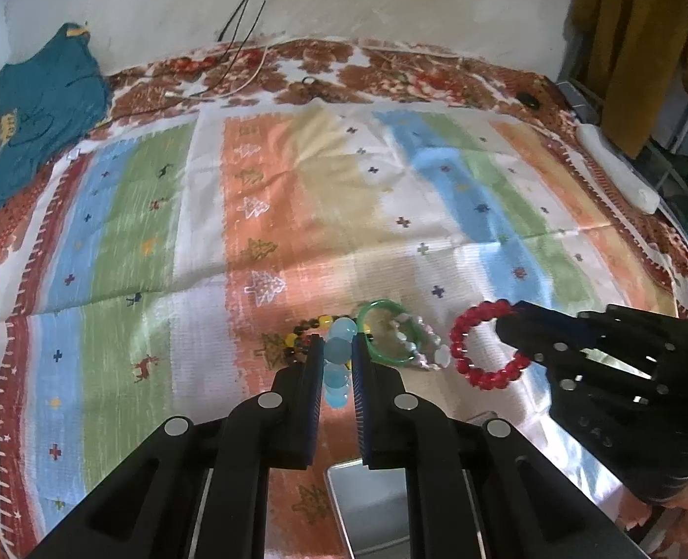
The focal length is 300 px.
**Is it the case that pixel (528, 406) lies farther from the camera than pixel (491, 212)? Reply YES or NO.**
NO

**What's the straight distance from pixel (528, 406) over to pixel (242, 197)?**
roughly 43.7 centimeters

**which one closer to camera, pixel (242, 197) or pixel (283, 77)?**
pixel (242, 197)

